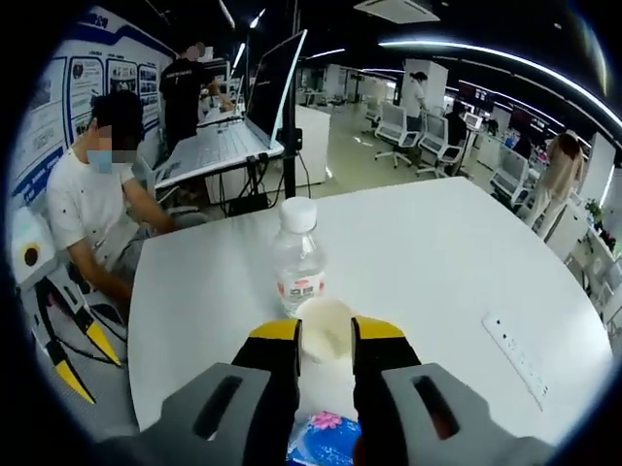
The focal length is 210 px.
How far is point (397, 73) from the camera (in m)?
3.96
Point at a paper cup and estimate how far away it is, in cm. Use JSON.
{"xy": [325, 316], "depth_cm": 19.8}
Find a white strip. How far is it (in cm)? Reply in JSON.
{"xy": [337, 50], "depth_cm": 393.6}
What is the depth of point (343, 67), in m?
4.24
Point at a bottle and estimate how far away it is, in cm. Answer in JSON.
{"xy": [296, 251], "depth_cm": 18.3}
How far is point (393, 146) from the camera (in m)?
3.24
